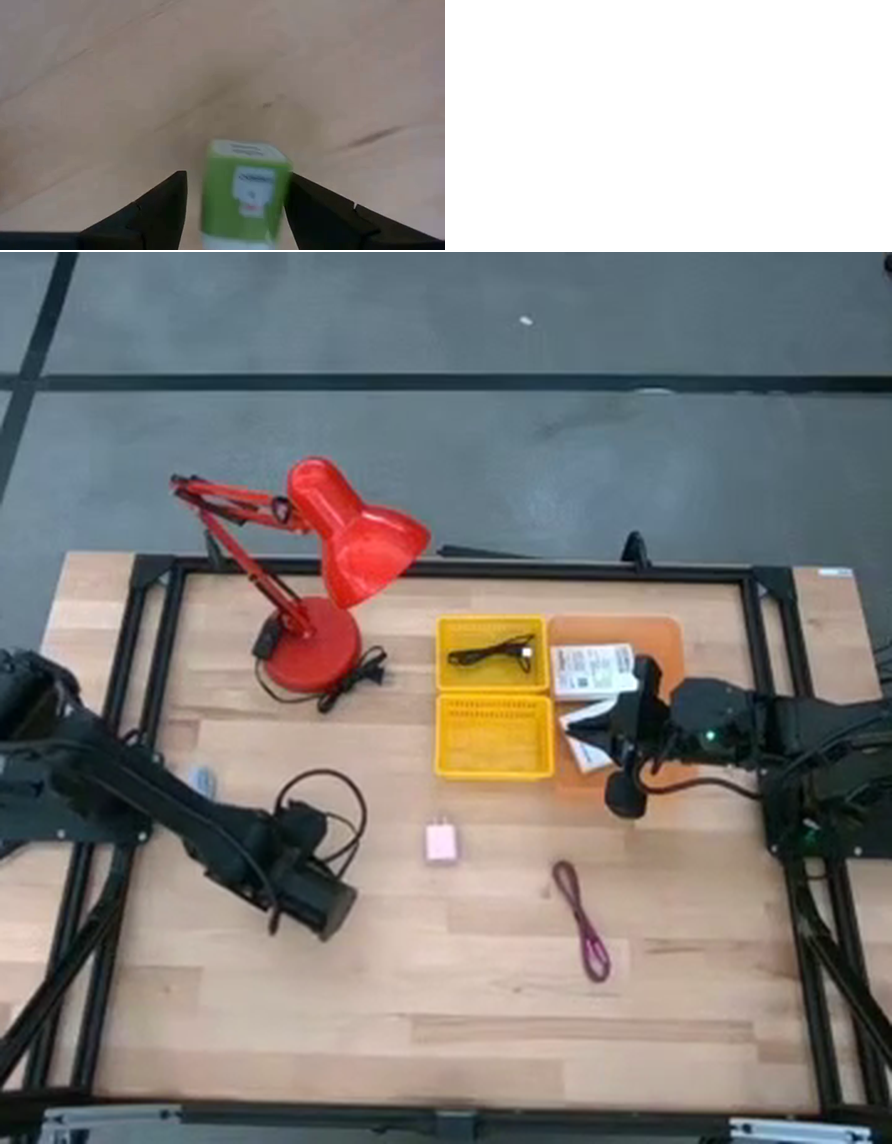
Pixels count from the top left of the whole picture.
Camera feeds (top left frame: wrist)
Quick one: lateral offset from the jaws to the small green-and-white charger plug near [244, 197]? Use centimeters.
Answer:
right: 0.3
